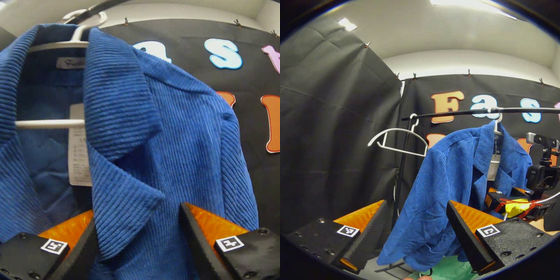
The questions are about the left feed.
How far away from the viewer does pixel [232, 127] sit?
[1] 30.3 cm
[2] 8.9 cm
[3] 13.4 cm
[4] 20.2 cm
[3]
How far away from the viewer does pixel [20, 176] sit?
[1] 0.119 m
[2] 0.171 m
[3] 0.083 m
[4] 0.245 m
[3]
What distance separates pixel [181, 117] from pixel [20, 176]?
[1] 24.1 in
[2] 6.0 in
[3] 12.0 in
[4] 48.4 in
[2]
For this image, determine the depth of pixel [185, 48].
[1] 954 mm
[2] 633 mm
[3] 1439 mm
[2]
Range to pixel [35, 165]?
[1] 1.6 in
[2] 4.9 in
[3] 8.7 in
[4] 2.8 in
[2]
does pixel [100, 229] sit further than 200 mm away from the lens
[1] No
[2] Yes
[1]
